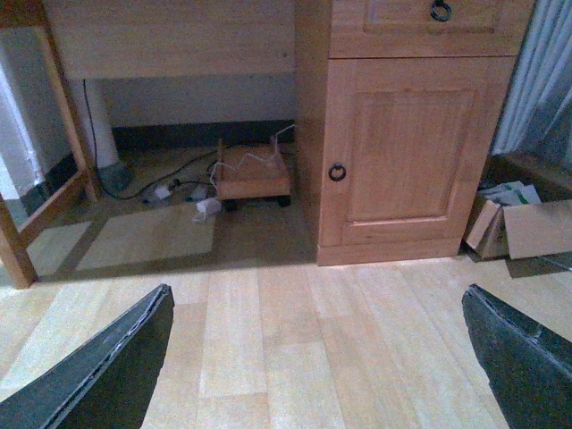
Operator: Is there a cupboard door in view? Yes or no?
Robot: yes
